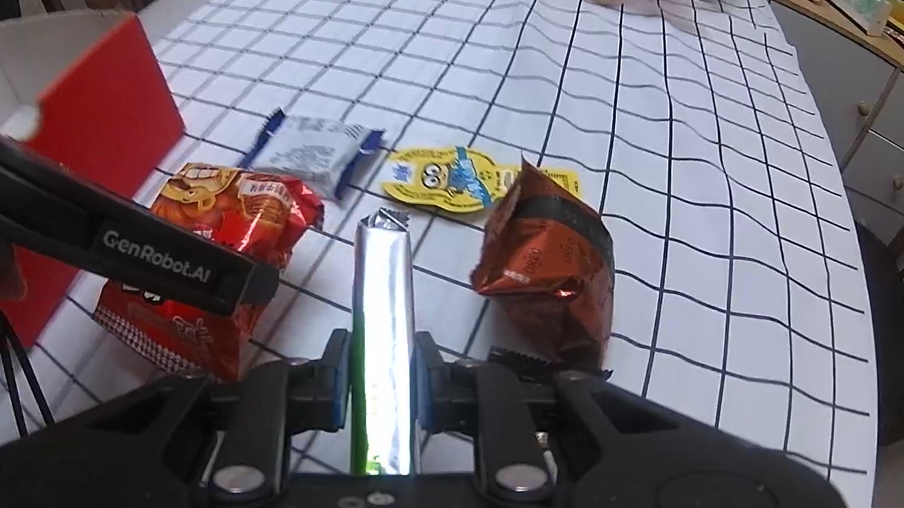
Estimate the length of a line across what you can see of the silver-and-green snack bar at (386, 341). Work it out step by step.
True size ≈ 1.6 cm
Opposite edges: (352, 341), (414, 341)
Apparent size = 414 − 352 = 62 px
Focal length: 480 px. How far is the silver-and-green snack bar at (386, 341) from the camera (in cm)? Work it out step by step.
Distance from the camera = focal length × true size ÷ apparent size = 480 × 1.6 ÷ 62 = 12.4 cm
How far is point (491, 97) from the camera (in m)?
0.339
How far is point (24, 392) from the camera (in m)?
0.215
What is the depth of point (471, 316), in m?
0.235
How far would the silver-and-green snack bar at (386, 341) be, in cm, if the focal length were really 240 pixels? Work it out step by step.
Distance from the camera = focal length × true size ÷ apparent size = 240 × 1.6 ÷ 62 = 6.2 cm
